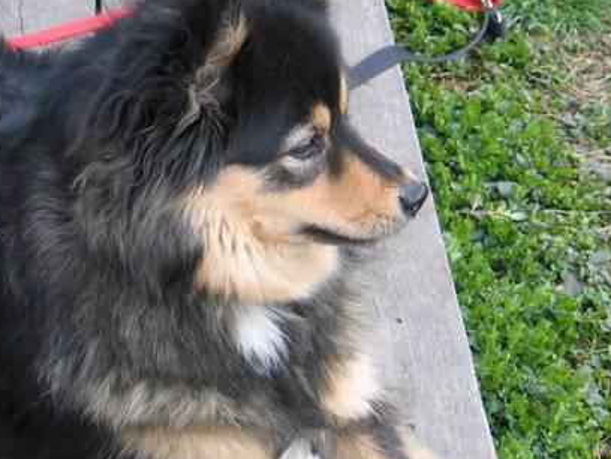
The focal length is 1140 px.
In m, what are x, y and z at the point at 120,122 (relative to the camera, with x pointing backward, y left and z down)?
(-2.15, 0.35, -0.20)

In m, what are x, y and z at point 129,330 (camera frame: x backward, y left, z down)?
(-2.47, 0.38, 0.22)

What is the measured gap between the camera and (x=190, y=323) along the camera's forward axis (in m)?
2.48

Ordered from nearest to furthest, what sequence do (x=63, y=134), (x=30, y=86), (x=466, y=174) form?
(x=63, y=134)
(x=30, y=86)
(x=466, y=174)

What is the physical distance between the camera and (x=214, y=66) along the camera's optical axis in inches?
87.3

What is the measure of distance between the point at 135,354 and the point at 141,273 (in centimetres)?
22

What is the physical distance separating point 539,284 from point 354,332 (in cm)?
119

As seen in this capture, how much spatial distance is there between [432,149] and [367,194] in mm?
1651

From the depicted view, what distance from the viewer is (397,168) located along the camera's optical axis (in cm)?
269

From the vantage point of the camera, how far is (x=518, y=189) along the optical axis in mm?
4083

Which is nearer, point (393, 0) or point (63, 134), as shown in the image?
point (63, 134)

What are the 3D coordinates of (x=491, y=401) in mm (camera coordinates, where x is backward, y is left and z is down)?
(-3458, -557, 513)

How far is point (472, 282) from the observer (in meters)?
3.73

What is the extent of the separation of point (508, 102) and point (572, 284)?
849 mm

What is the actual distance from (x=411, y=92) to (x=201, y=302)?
2.14 metres

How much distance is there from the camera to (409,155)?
3724mm

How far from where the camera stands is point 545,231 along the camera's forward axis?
13.1 ft

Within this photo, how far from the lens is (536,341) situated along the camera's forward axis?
140 inches

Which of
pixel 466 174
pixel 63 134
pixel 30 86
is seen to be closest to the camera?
pixel 63 134

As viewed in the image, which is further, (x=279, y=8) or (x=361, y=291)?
(x=361, y=291)

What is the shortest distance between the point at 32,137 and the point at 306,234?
0.63 m

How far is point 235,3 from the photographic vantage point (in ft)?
6.79
